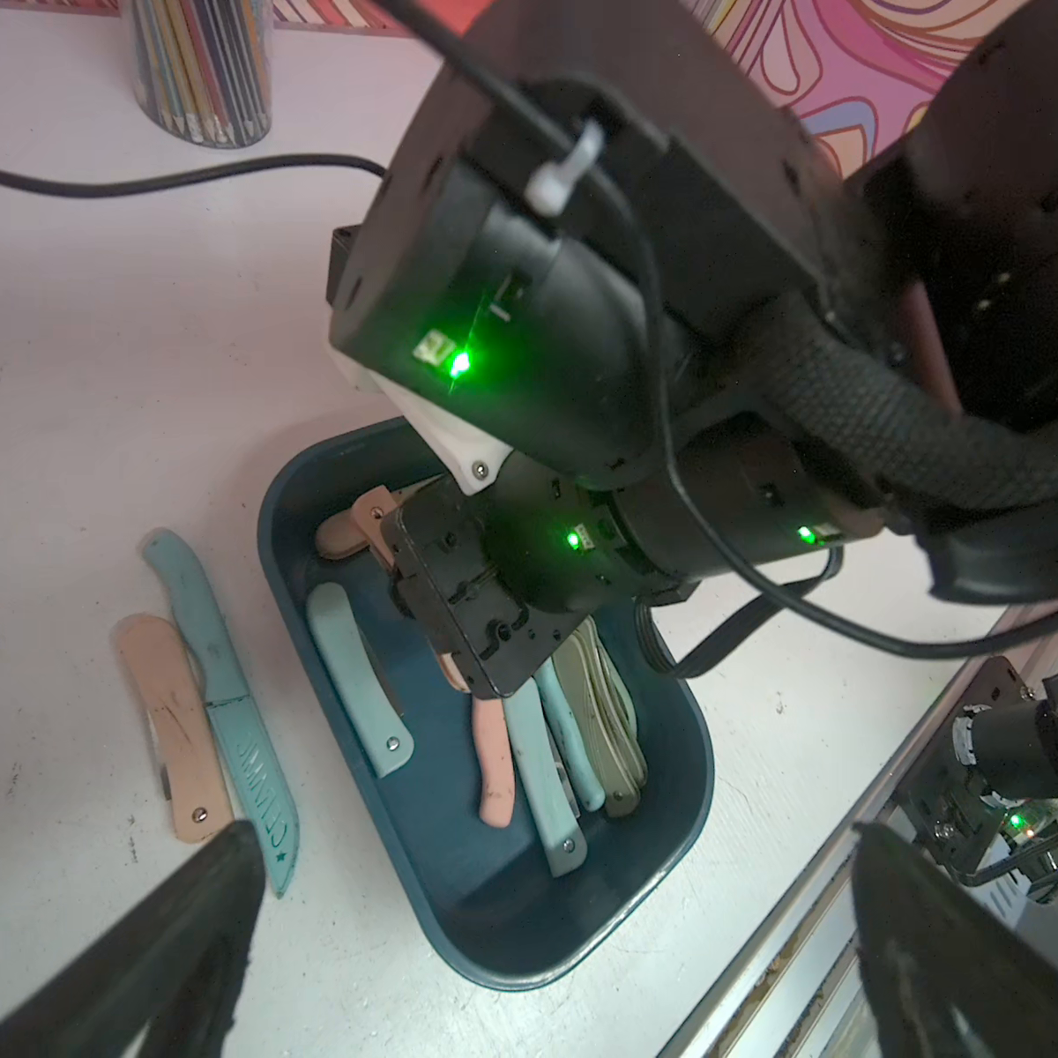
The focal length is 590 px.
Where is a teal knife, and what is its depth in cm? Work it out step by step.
Position in the image: (232, 711)
Edges: (162, 530), (293, 870)
Size in pixels = √((293 − 162)² + (870 − 530)²) = 364 px
Physical size ≈ 16.3 cm
Distance from the camera = focal length × physical size / size in pixels = 590 × 16.3 / 364 = 26.4 cm
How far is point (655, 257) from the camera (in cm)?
8.7
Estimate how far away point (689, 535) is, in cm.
13.7
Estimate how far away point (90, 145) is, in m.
0.365
